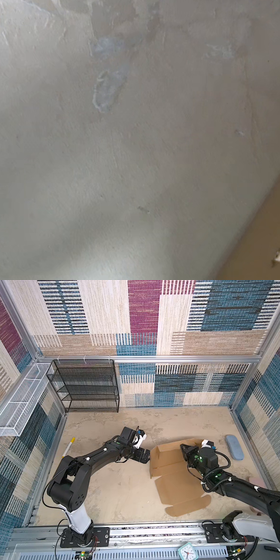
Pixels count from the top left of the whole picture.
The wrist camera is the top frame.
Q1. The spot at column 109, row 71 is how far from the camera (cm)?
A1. approximately 17.6 centimeters

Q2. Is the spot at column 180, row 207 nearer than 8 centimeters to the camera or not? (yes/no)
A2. no

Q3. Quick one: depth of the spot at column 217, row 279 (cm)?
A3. approximately 18.0 centimeters

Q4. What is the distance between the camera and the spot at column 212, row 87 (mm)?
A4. approximately 201 millimeters

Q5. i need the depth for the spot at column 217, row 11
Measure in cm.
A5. approximately 21.3 centimeters

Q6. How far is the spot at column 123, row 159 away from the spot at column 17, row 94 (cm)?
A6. approximately 6.0 centimeters

